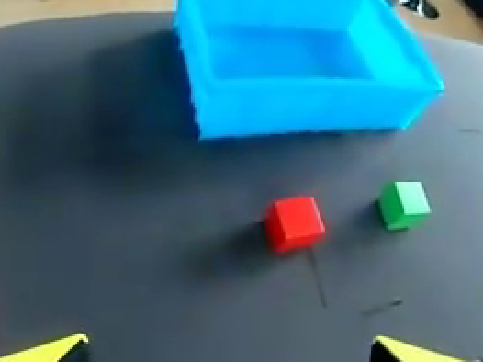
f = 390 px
1. To reach the green cube seen at 404,206, which vertical direction in the picture must the blue plastic box seen at 287,50 travel?
Down.
2. Does the small red cube seen at 294,225 measure more than 2.6 cm in width? Write 1 for yes and 0 for no.
1
3. Compared to the small red cube seen at 294,225, does the green cube seen at 404,206 lie to the left or the right in this wrist-camera image?
Right.
